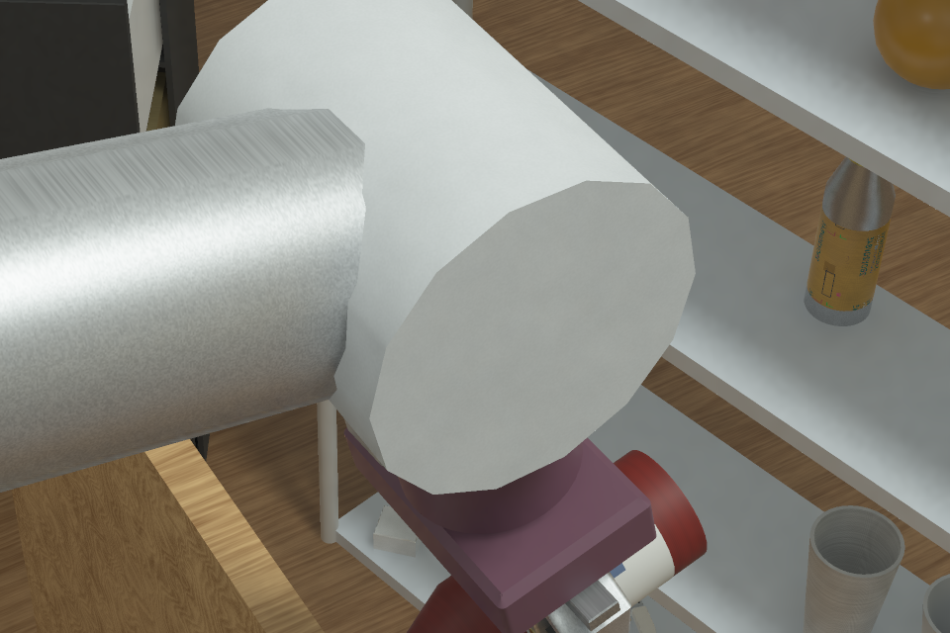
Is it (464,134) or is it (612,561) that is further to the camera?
(612,561)

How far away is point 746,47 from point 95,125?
21.77 inches

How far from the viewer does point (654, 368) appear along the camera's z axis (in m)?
2.211

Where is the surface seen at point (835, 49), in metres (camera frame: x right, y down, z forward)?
(0.227, -0.168, 1.314)

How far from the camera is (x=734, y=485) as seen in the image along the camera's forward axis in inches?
68.00

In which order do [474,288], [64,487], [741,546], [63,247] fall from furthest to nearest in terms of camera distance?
[741,546] > [64,487] > [474,288] > [63,247]

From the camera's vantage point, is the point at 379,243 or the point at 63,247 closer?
the point at 63,247

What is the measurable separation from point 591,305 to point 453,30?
0.285ft

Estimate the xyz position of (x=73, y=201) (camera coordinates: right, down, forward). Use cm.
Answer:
(-9.6, -2.8, 49.8)

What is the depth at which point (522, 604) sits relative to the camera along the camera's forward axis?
0.646m

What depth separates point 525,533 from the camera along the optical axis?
0.654 metres

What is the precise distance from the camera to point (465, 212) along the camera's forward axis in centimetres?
51.8

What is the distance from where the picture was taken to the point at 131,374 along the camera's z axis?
498 millimetres

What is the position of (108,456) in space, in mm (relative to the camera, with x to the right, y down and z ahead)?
(-91, 35, 519)

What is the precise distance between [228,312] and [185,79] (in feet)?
4.488

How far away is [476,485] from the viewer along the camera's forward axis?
0.577 meters

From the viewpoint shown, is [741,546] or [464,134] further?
[741,546]

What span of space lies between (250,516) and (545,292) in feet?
5.028

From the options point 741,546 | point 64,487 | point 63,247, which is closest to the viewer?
point 63,247

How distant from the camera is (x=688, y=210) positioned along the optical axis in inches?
62.56

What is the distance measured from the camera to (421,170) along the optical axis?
1.739ft

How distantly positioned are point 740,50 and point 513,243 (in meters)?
0.817

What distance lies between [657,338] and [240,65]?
138 millimetres
